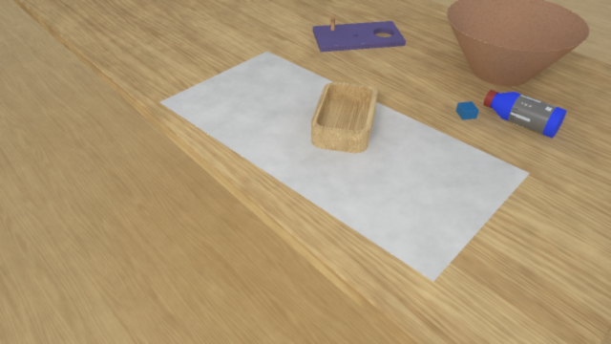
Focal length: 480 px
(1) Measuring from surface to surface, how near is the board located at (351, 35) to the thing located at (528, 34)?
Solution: 4.8 inches
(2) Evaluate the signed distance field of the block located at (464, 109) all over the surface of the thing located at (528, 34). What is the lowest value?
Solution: 3.3 inches
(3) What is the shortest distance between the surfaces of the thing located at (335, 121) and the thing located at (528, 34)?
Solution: 7.4 inches
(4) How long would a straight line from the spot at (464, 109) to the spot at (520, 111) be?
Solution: 3.6 inches
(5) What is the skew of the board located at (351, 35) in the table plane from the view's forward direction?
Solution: 82 deg
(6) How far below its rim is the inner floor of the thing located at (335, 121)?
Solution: 1.2 inches
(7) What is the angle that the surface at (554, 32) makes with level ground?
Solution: 57 deg
